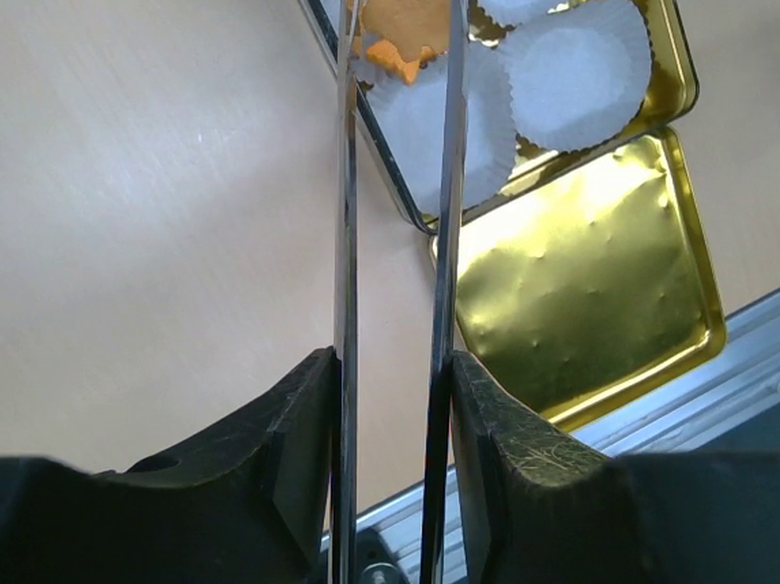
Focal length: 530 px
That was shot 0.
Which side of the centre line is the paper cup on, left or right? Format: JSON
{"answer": "right"}
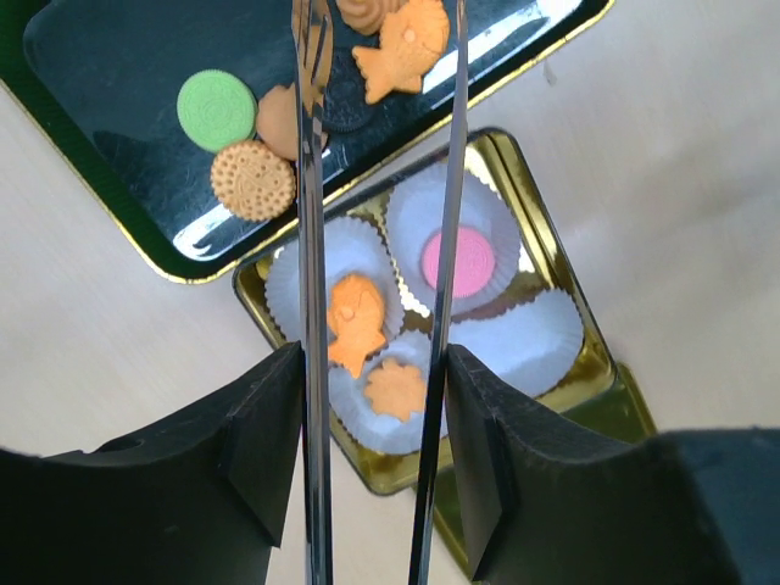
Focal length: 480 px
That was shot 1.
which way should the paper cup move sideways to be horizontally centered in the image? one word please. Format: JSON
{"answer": "left"}
